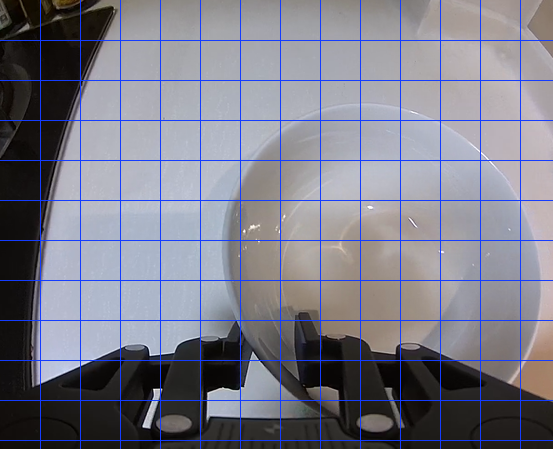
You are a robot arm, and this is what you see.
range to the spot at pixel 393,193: 185 mm.
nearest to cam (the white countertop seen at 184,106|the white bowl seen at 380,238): The white bowl.
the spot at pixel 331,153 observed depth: 170 mm.
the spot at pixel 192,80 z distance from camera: 264 mm.
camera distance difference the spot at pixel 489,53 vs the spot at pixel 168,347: 165 mm.
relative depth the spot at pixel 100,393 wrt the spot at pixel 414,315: -116 mm.
